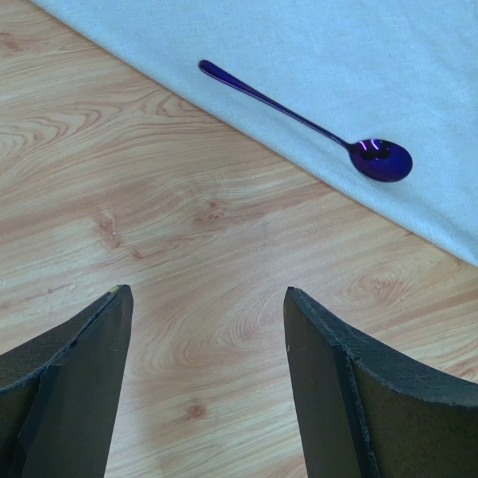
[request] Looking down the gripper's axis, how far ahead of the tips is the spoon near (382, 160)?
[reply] 8.9 inches
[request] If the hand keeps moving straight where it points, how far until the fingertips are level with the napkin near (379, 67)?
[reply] 12.2 inches
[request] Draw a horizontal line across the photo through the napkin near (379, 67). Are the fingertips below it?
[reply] yes
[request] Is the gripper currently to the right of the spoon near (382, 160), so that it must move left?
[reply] no
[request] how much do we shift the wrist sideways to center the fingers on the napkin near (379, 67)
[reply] right 6.3 inches
